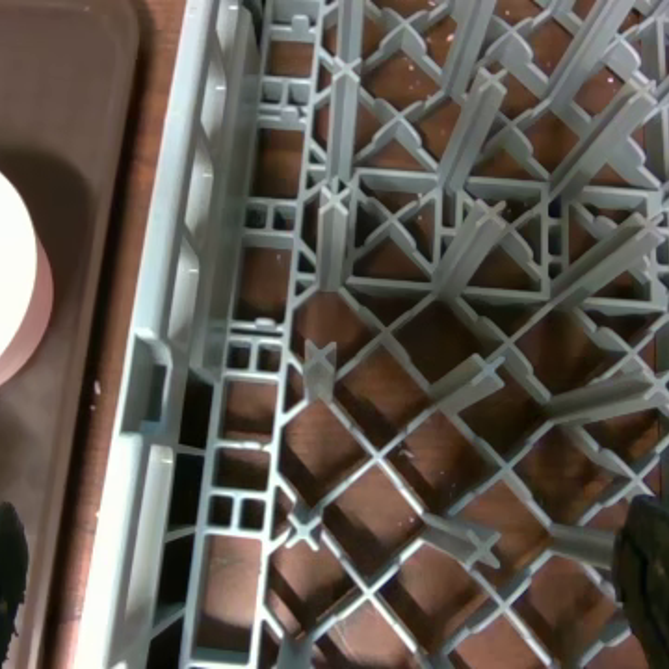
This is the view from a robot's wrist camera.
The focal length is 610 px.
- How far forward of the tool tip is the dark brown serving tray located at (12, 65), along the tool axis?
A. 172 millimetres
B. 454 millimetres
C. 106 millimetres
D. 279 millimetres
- D
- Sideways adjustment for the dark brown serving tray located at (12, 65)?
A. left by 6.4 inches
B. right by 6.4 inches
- A
